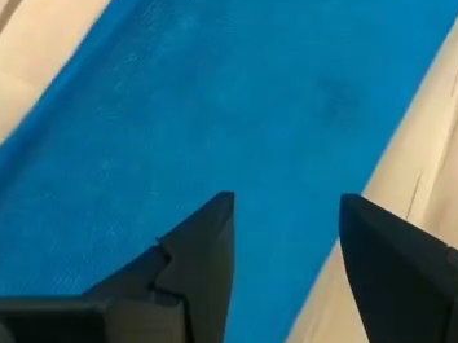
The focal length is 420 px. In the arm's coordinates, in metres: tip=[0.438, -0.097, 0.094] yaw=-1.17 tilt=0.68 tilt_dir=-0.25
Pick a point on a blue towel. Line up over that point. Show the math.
Blue towel: at (237, 82)
Going straight down, the gripper lands at: (194, 211)
Gap right in the picture ≈ 0.017 m
Gap up in the picture ≈ 0.058 m
Picture right, in the arm's axes = (cos(yaw), sin(yaw)) = (cos(-1.17), sin(-1.17)) = (0.390, -0.921)
Picture up, in the arm's axes = (-sin(yaw), cos(yaw)) = (0.921, 0.390)
Move = gap right × picture right + gap up × picture up = 0.017 × (0.390, -0.921) + 0.058 × (0.921, 0.390) = (0.060, 0.007) m
Goal = tip + move = (0.438, -0.097) + (0.060, 0.007) = (0.498, -0.090) m
Length of the move = √(0.060² + 0.007²) = 0.060 m
Lined up before moving (within 0.02 m)? 0.060 ≥ 0.02, so no
